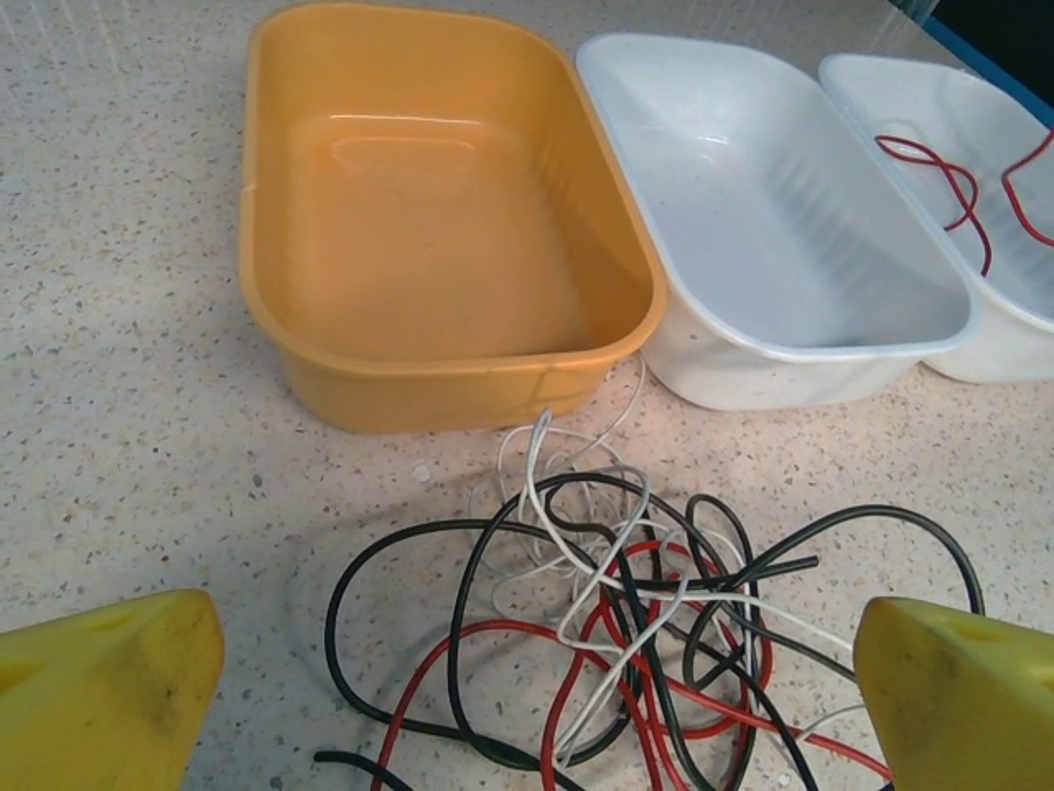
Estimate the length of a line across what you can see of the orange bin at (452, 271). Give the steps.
Real size ~ 16.2 cm
Edges: (241, 217), (639, 217)
Apparent size = 639 - 241 = 398 px
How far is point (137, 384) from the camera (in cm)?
26.2
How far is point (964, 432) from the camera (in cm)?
34.0
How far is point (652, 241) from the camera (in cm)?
27.4
